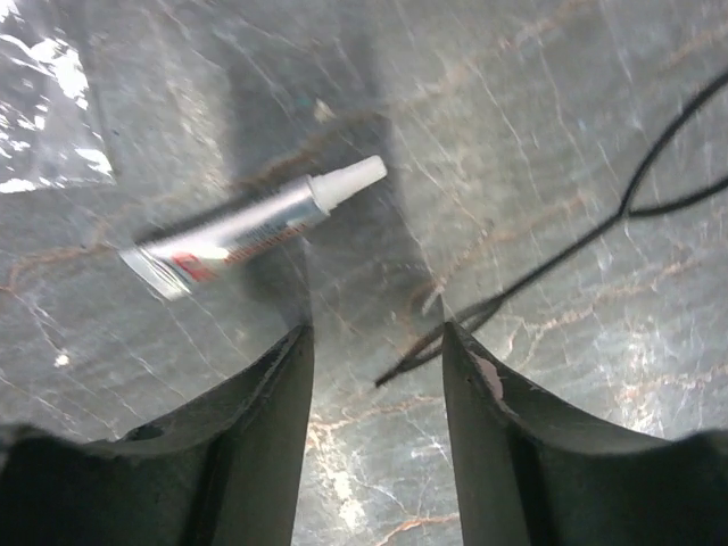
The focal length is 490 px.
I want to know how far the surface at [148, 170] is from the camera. 4.9 inches.
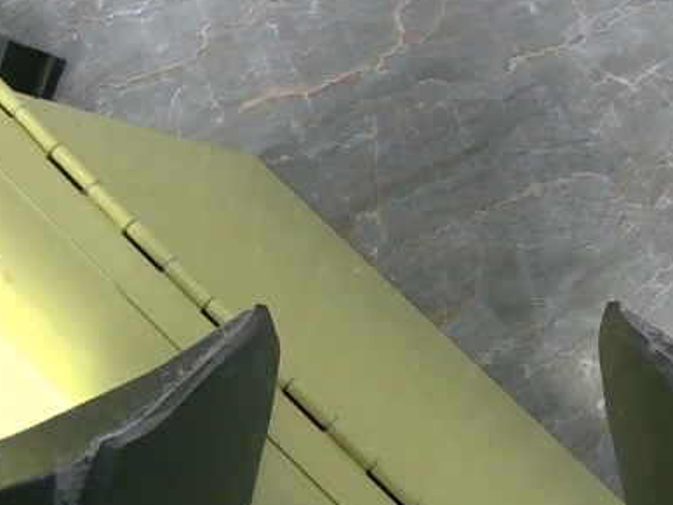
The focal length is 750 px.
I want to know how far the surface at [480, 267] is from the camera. 12.8 inches.
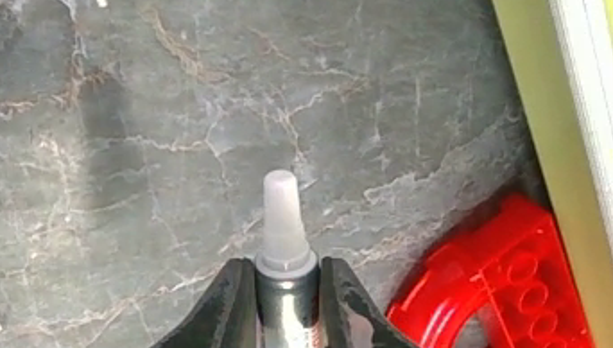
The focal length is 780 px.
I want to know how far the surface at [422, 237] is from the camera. 10.6 inches.
